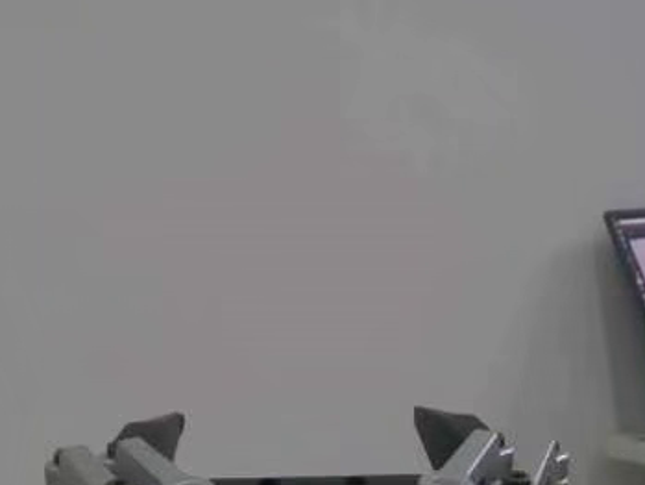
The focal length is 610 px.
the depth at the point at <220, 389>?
About 60.4cm.

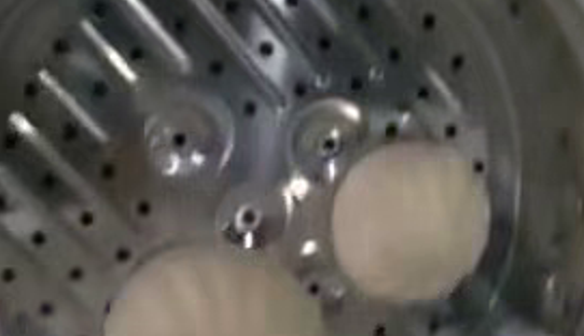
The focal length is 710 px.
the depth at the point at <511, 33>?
About 34.3cm.

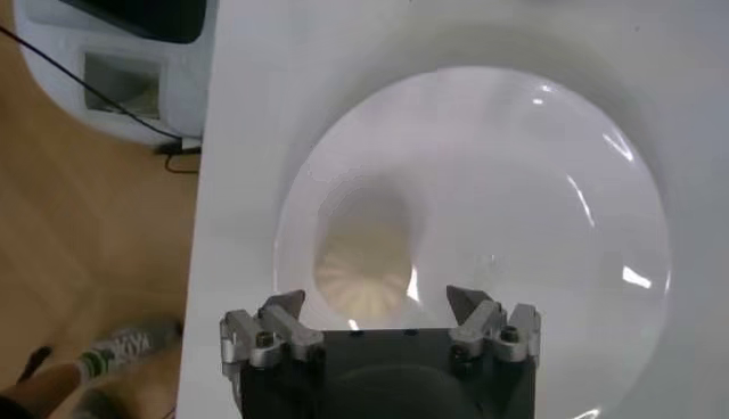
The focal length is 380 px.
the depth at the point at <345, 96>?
About 31.9cm.

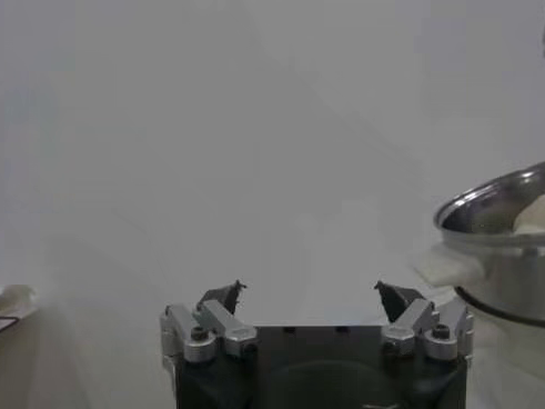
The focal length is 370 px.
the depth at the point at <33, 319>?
About 66.8cm.

